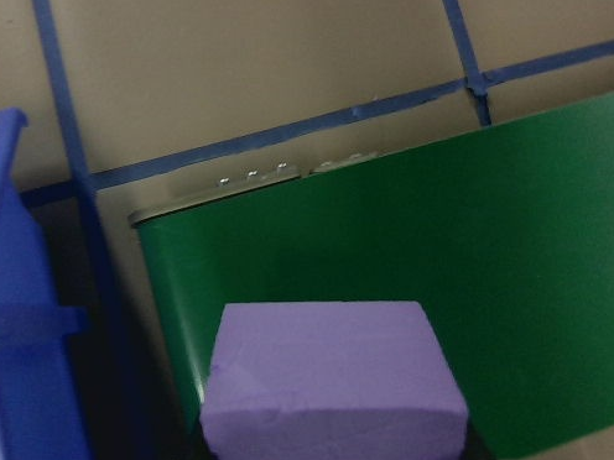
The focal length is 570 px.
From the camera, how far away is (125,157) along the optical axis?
0.328 meters

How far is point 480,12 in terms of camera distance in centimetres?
36.5

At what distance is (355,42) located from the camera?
1.160 feet

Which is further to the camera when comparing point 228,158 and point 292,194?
point 228,158

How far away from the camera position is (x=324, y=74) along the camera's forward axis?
13.72 inches

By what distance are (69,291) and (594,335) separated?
268 millimetres

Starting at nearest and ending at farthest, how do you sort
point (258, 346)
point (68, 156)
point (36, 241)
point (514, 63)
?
point (258, 346) → point (36, 241) → point (68, 156) → point (514, 63)

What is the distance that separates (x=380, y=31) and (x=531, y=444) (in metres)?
0.245

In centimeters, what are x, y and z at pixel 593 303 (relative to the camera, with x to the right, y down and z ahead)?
(13.3, 3.4, 27.1)

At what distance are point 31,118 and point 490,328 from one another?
10.78 inches

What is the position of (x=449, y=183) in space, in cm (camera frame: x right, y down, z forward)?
(6.7, -2.2, 27.3)

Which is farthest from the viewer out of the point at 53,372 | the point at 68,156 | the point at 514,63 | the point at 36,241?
the point at 514,63

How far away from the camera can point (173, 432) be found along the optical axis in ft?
1.010

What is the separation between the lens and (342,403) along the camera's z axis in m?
0.124

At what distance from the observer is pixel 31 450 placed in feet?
0.682

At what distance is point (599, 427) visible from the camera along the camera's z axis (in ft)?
0.856

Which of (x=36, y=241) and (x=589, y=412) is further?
(x=36, y=241)

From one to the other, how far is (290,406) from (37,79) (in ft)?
0.941

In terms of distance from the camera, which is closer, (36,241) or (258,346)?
(258,346)

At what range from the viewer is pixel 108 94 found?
332 millimetres

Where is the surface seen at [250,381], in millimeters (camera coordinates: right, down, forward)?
(-13, 35, 132)

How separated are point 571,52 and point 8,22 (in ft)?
1.138

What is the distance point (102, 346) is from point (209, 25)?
0.653 ft
